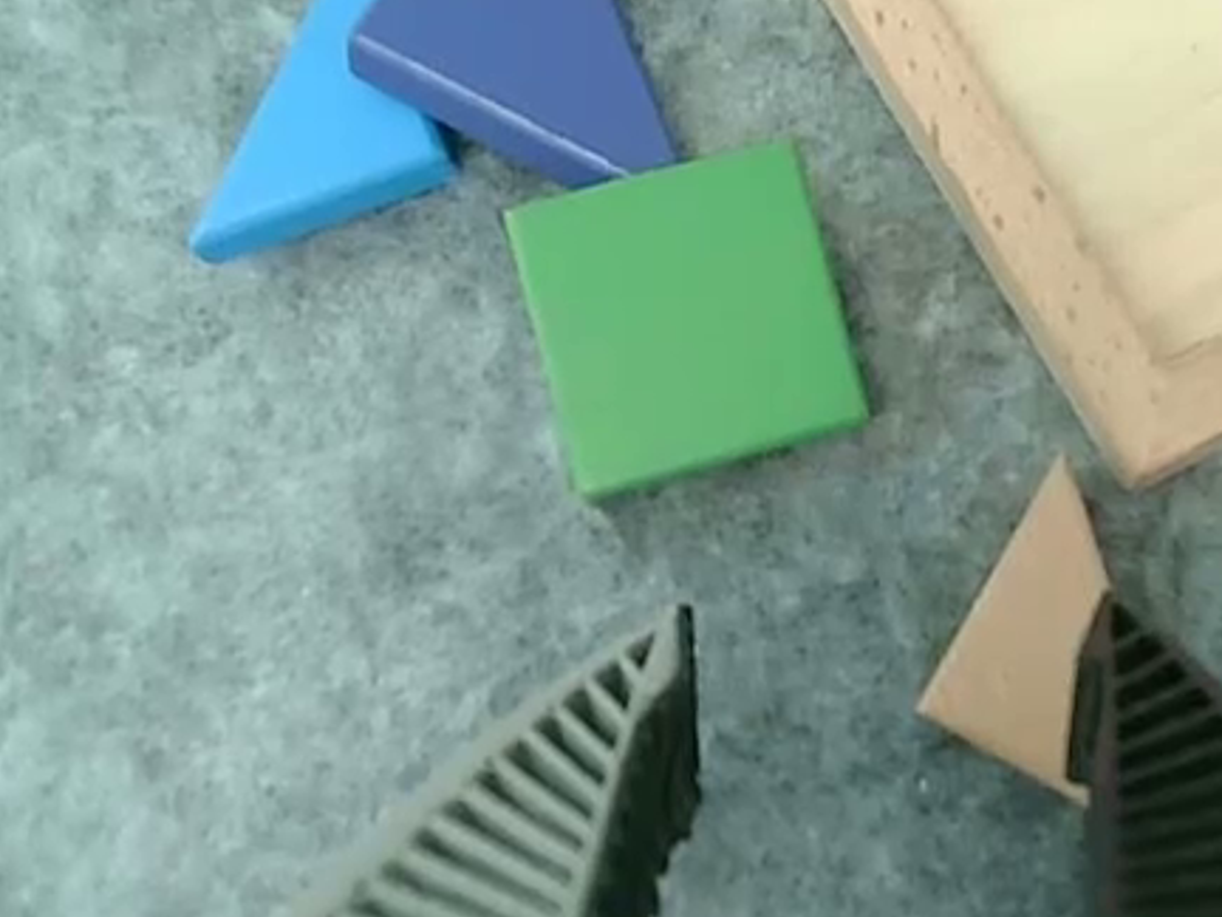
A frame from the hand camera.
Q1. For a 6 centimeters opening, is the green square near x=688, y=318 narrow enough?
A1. yes

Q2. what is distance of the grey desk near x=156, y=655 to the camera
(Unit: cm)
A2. 14.3 centimeters

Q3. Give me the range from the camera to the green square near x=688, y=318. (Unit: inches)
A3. 5.2 inches

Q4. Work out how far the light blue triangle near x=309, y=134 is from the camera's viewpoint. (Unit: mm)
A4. 148 millimeters

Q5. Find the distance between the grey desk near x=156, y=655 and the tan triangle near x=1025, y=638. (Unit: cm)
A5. 9.5 centimeters

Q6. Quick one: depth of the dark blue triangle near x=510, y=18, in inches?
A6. 5.7 inches

